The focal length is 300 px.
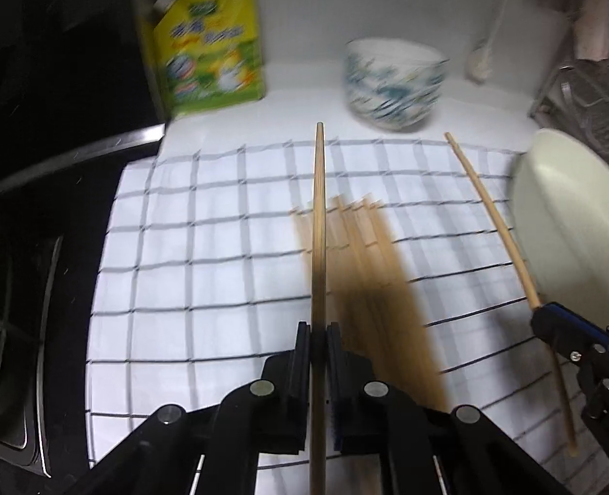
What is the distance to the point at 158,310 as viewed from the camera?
0.20 m

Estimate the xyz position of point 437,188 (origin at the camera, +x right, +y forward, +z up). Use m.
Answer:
(0.138, 0.287, 0.062)

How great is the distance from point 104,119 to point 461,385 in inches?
17.97

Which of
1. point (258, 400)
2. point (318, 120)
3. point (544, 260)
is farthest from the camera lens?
point (318, 120)

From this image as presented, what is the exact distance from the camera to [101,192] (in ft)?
0.88

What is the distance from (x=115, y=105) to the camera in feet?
0.89

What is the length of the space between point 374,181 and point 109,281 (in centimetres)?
25.8

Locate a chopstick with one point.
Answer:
[319,222]

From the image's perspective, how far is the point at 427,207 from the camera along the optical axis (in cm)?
27.3

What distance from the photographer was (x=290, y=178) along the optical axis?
274mm

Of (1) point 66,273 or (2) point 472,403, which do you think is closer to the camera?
(2) point 472,403

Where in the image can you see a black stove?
[27, 173]

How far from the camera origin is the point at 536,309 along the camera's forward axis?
12.6 centimetres

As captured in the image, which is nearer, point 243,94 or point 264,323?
point 264,323

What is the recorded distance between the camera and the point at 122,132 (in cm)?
30.3

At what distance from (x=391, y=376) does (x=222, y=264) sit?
0.15 metres

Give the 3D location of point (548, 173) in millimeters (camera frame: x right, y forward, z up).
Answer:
(333, 298, 105)

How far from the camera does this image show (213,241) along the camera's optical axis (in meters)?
0.24

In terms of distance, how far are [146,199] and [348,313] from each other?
0.675 ft
